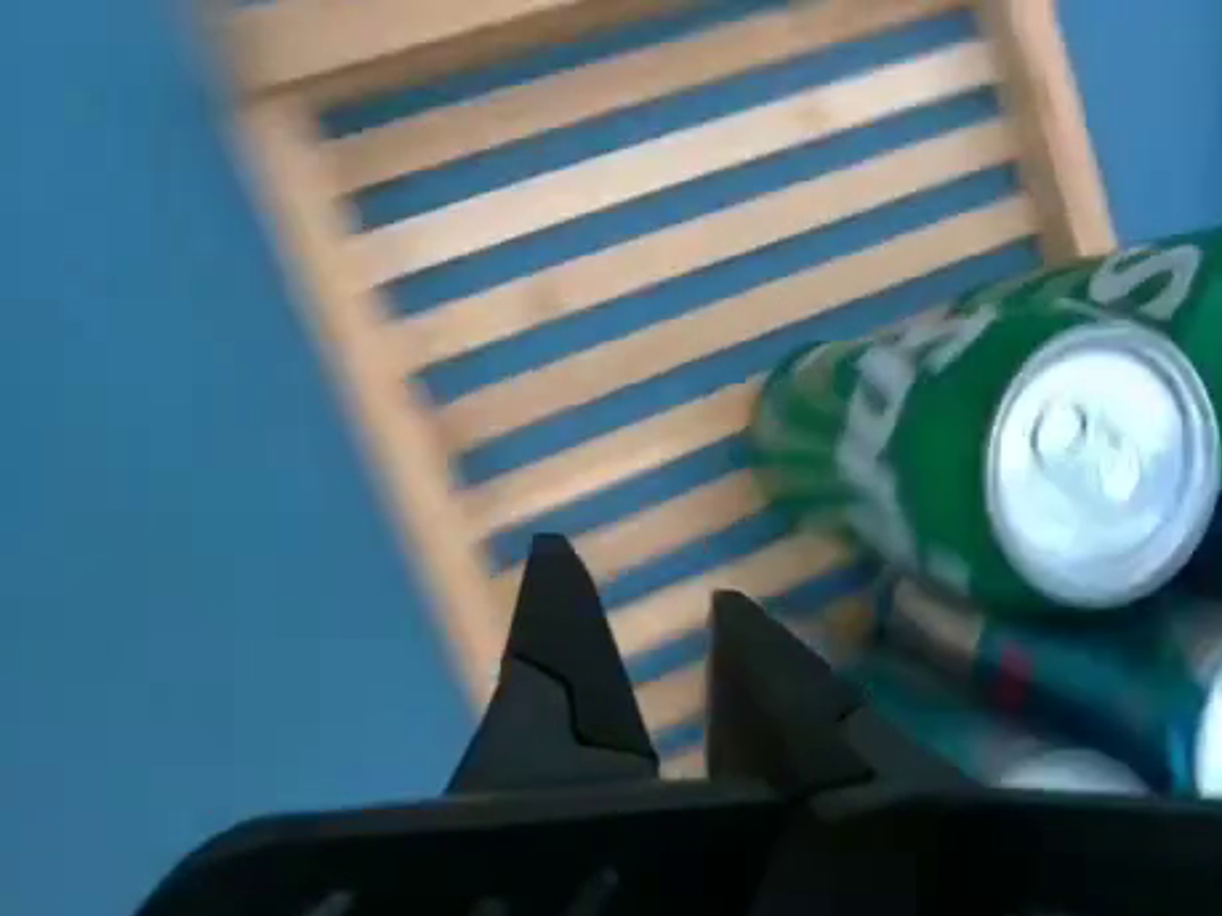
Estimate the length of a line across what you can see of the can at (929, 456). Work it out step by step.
Actual span ~ 12.2 cm
Edge pixels: (757, 456), (1218, 456)
Span in pixels = 1218 - 757 = 461 px
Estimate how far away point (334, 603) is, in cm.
25.7
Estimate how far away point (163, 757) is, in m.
0.249
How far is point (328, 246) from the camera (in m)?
0.234
